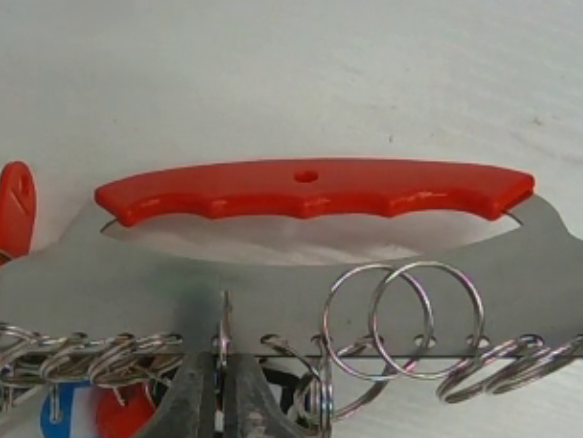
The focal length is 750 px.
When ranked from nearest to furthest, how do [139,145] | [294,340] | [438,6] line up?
[294,340], [139,145], [438,6]

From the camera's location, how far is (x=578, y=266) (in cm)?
16.1

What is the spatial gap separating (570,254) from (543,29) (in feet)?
0.339

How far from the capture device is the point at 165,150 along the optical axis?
0.721 ft

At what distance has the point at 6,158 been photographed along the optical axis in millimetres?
215

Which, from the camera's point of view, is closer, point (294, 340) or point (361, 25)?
point (294, 340)

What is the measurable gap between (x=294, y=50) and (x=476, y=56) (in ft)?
0.183

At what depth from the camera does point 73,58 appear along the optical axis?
0.225 metres

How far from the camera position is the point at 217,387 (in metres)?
0.122

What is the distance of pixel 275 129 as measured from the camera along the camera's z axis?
0.737ft

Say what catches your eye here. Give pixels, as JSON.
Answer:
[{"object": "keyring", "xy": [355, 271]}]

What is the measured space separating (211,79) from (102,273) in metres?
0.082

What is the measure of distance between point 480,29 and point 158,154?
0.107m

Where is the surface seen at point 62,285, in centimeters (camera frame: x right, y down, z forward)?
(-5.2, 1.5, 16.6)

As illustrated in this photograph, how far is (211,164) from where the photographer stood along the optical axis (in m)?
0.220

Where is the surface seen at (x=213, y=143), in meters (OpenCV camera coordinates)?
(-0.023, -0.022, 0.222)

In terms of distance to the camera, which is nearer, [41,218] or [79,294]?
[79,294]

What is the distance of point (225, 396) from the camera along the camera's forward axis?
0.383 feet
